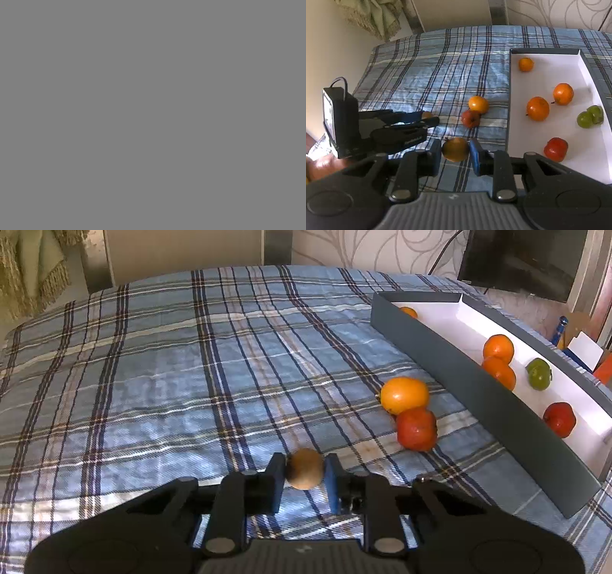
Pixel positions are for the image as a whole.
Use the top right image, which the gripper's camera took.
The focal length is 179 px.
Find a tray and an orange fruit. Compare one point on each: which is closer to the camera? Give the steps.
Tray: pixel (595, 86), depth: about 25.7 cm
Orange fruit: pixel (455, 149), depth: about 13.6 cm
Depths: 13.6 < 25.7
Closer: orange fruit
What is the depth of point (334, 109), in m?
0.17
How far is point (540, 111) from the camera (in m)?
0.26
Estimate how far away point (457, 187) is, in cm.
23.6
